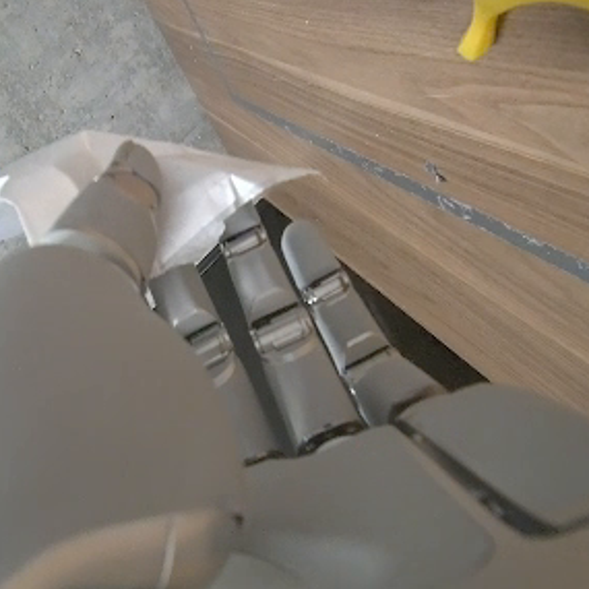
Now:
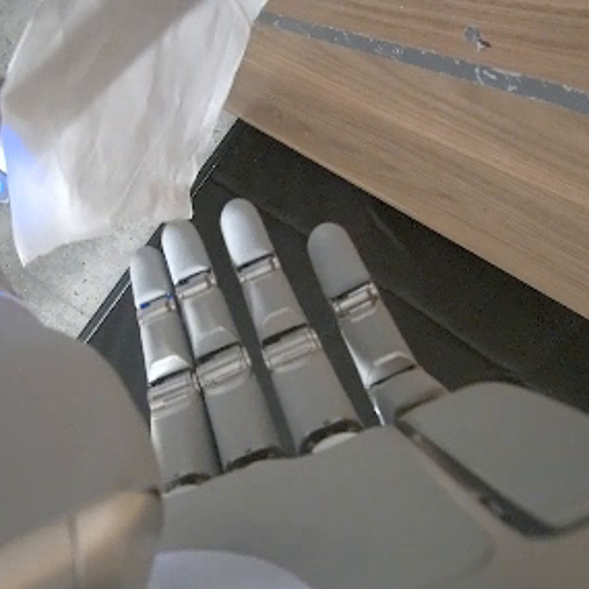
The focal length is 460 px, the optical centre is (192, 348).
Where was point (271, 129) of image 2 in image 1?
[287, 211]
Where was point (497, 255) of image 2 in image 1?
[475, 359]
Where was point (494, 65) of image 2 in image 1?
[451, 196]
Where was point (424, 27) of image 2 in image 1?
[397, 155]
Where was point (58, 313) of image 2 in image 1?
hidden
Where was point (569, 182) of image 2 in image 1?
[521, 306]
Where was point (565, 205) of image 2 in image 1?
[521, 325]
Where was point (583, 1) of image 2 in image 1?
[507, 160]
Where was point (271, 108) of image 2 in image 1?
[287, 195]
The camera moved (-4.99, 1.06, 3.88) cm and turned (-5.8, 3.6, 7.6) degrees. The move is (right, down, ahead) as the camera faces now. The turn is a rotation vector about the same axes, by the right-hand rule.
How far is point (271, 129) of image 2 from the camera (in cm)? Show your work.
Same point in image 1: (287, 211)
Lens distortion: small, but non-square pixels can throw off triangulation
Estimated depth: about 77.9 cm
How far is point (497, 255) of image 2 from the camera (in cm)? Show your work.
Same point in image 1: (475, 359)
Lens distortion: small, but non-square pixels can throw off triangulation
Estimated depth: about 51.8 cm
